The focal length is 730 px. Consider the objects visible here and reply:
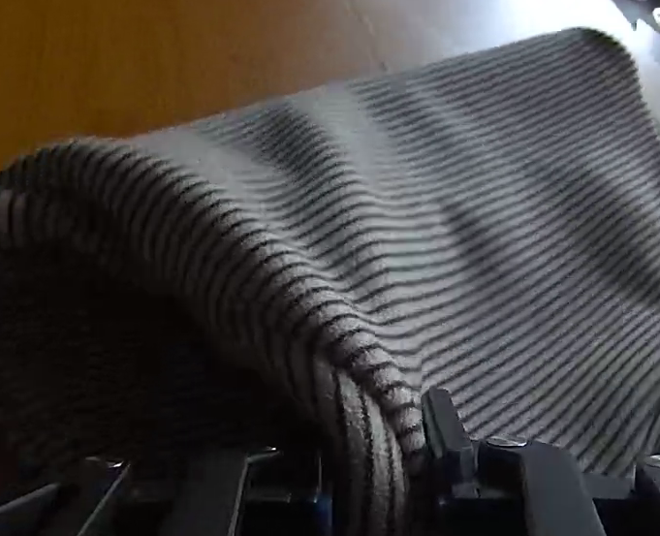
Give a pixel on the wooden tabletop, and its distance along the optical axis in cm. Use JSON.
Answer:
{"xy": [8, 5], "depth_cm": 26.7}

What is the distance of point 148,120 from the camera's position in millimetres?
259

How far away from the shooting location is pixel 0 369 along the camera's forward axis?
0.147 m

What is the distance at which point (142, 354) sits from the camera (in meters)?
0.149

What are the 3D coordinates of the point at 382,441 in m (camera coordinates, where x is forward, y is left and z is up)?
(0.114, -0.008, -0.028)

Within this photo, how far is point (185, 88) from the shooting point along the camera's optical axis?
0.908ft

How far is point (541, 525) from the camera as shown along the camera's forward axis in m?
0.077

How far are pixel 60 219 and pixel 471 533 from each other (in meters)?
0.096

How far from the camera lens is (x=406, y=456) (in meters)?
0.116

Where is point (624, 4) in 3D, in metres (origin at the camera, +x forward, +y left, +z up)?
(2.090, -0.940, 0.845)

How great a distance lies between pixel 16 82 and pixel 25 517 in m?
0.206

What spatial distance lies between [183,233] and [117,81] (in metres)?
0.162

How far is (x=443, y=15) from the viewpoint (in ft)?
1.305

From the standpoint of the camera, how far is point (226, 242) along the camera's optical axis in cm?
12.4
